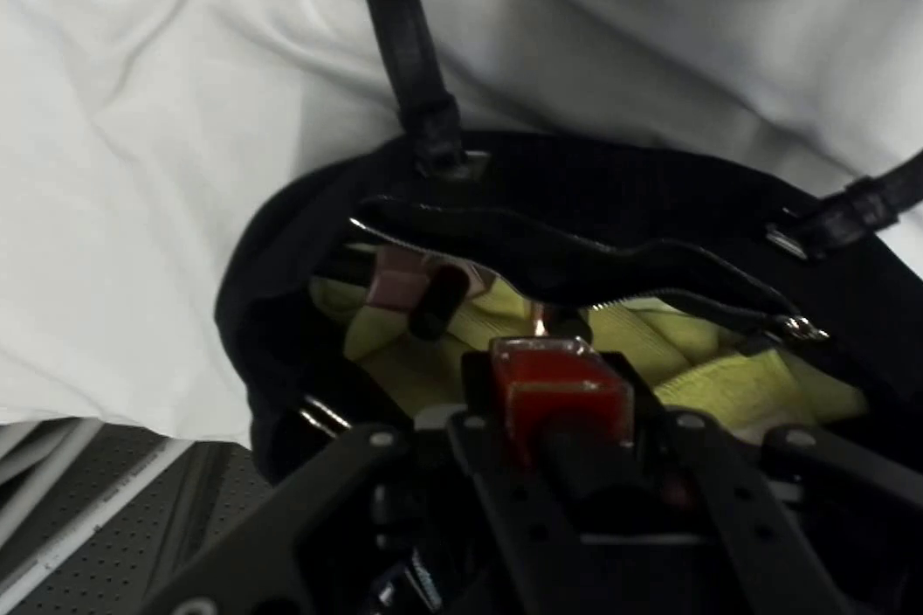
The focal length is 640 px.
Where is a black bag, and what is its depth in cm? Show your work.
Location: (602, 220)
Endpoints: (246, 231), (885, 246)
Size in pixels = √((885 - 246)² + (246 - 231)²) = 639 px
Real size ≈ 22.5 cm
Distance from the camera = focal length · real size / size in pixels = 640 · 22.5 / 639 = 22.5 cm
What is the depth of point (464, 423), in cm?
12.6
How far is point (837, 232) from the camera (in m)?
0.215
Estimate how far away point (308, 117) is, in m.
0.315
